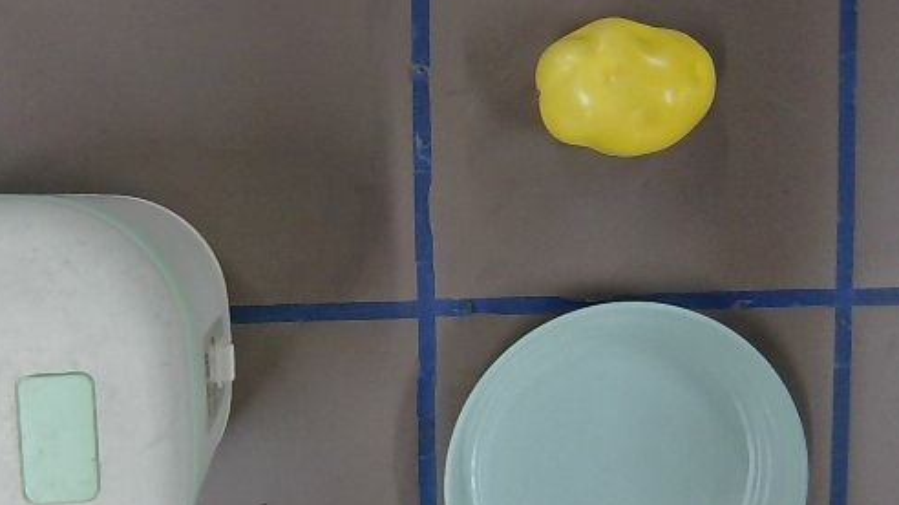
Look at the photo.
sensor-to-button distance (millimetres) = 290
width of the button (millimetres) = 26
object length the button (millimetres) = 45
